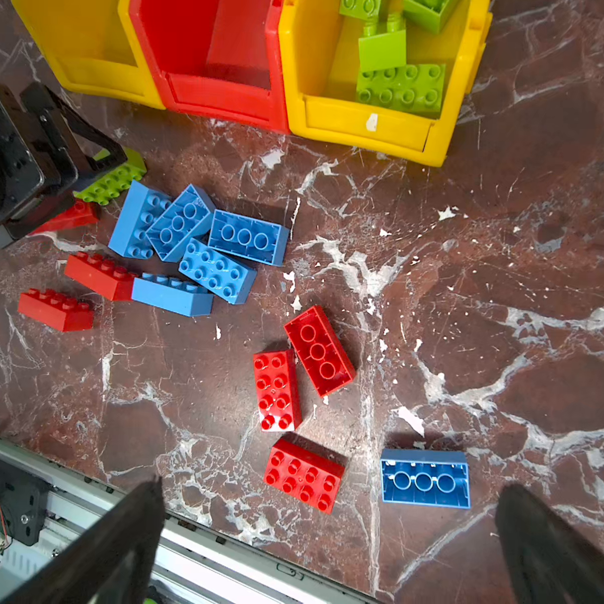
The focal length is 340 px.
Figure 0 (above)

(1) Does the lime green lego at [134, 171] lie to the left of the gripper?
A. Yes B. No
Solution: A. Yes
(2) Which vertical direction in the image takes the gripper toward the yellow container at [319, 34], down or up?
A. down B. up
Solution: B. up
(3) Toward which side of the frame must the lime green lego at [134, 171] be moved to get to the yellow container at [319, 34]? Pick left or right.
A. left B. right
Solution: B. right
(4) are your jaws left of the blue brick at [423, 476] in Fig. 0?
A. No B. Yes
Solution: B. Yes
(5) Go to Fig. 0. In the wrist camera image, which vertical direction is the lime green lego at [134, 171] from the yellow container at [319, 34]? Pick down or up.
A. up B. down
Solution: B. down
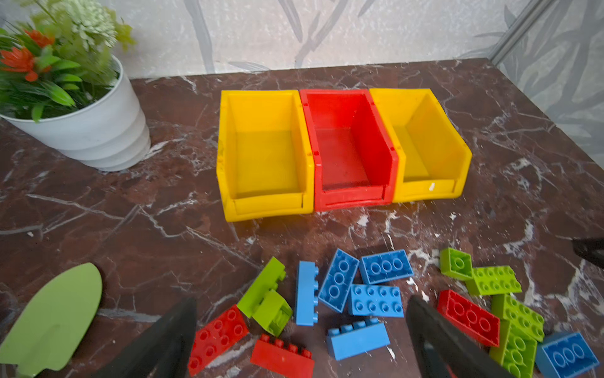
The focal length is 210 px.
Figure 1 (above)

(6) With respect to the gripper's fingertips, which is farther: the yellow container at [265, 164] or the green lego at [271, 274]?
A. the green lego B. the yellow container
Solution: B. the yellow container
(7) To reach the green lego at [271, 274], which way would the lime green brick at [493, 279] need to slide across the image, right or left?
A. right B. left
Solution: B. left
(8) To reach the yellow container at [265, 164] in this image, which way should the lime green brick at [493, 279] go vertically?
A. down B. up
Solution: B. up
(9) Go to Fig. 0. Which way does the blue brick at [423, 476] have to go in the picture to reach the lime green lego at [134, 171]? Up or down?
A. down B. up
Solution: B. up
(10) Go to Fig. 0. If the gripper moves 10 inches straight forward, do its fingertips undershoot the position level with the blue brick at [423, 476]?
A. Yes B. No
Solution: B. No
